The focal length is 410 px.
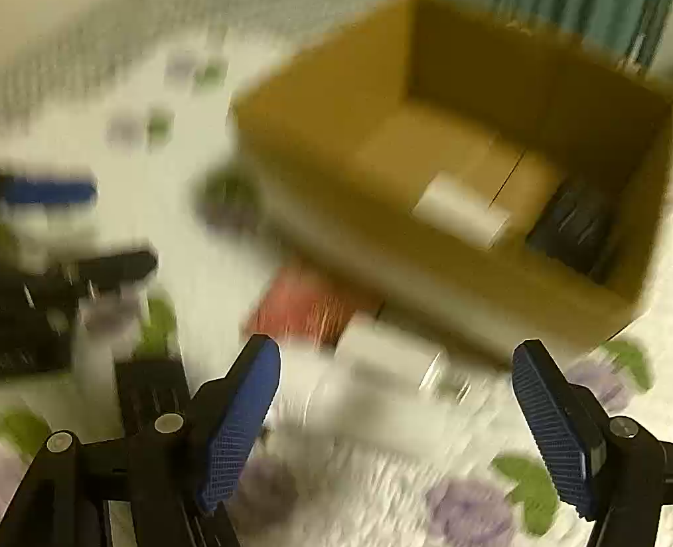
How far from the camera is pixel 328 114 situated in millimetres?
266

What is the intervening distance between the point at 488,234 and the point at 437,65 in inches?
6.84

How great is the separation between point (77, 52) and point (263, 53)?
0.276 meters

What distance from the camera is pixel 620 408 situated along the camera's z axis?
0.183 metres

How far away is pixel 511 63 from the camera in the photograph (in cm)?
25.3

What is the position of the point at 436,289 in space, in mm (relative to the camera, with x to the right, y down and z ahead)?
(48, 8, 193)

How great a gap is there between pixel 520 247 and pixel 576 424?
201 millimetres

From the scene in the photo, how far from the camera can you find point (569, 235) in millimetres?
189

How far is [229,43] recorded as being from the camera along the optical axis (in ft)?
1.305

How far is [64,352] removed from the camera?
10.9 cm

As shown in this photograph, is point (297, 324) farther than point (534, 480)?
Yes

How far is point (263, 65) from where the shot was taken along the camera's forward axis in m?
0.383

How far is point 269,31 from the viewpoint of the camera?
41.7 cm

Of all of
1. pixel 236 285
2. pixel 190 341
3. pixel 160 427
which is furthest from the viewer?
pixel 236 285

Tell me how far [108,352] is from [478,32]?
33.2cm

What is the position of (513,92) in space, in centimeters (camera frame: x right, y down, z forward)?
(13.4, -13.9, 27.3)

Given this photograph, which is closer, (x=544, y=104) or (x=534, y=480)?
(x=534, y=480)
